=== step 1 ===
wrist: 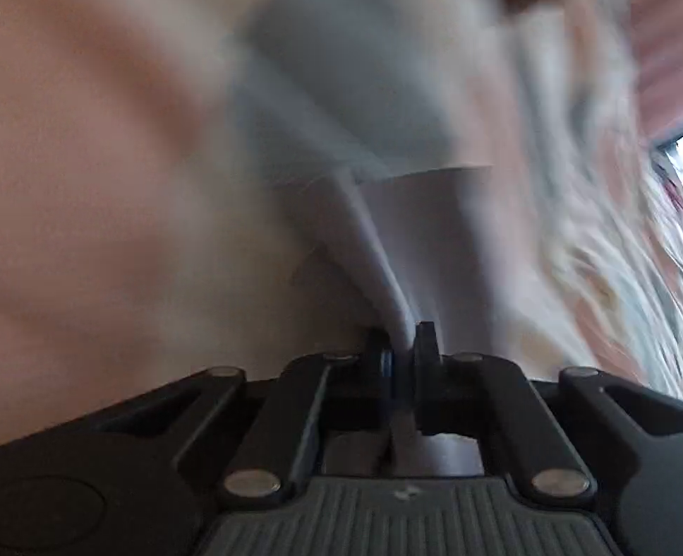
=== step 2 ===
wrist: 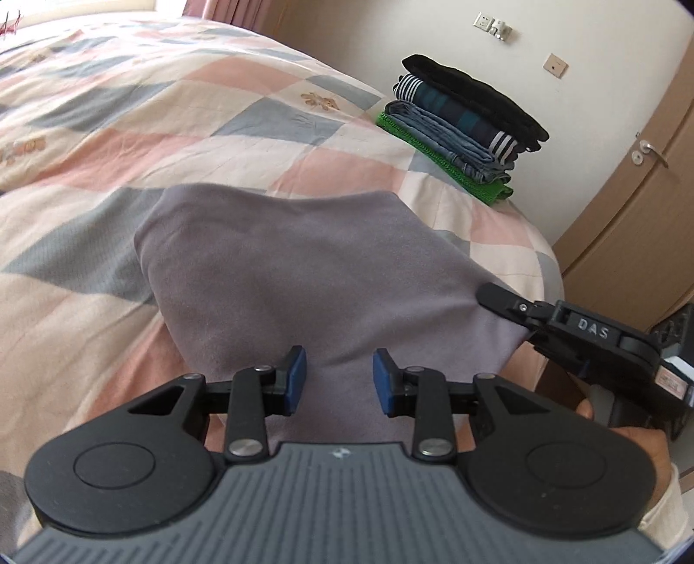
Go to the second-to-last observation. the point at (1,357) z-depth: 101 millimetres
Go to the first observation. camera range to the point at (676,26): 1414 millimetres
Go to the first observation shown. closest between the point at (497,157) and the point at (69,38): the point at (69,38)
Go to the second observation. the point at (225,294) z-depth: 167 millimetres
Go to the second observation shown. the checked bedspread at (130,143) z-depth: 288 millimetres
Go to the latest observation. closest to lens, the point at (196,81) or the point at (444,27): the point at (196,81)
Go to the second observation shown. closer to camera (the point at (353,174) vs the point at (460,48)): the point at (353,174)
